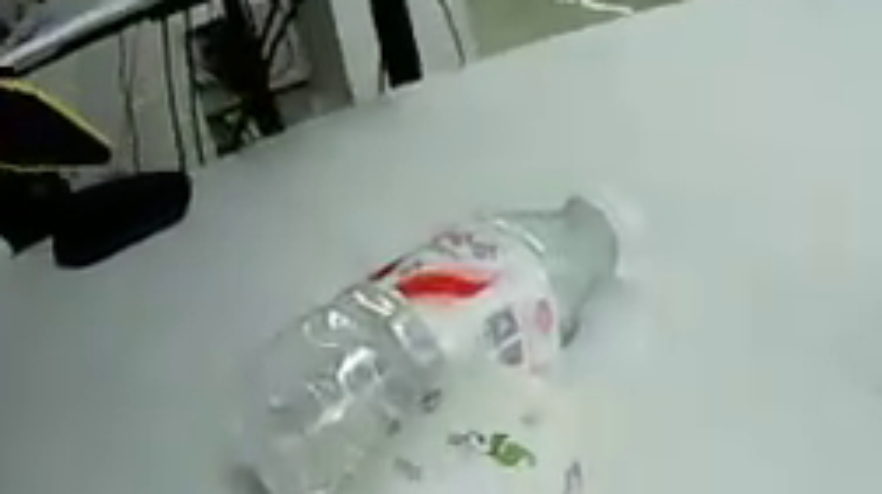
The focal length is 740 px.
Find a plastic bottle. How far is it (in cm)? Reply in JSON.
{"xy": [498, 285], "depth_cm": 24.0}
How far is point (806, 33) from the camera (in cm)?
56.4
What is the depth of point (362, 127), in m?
0.51
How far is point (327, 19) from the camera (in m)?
1.84
